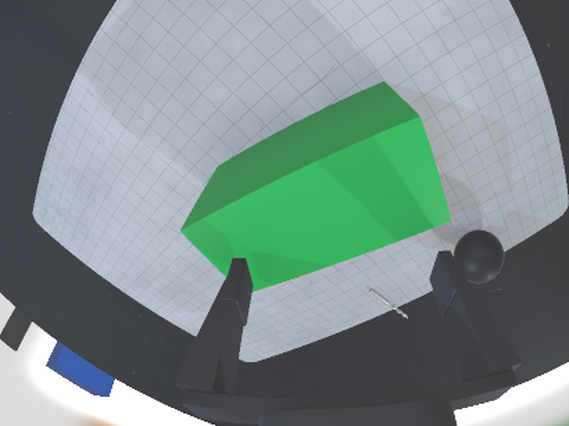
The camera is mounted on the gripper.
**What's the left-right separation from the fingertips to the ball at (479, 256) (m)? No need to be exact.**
right by 0.10 meters

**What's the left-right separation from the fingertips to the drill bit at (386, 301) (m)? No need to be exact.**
right by 0.05 meters

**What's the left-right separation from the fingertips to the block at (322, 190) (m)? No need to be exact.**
left by 0.01 meters

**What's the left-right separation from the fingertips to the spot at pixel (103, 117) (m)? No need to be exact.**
left by 0.15 meters

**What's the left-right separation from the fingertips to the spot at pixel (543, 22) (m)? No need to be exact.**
right by 0.12 meters

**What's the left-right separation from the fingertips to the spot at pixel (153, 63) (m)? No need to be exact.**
left by 0.10 meters

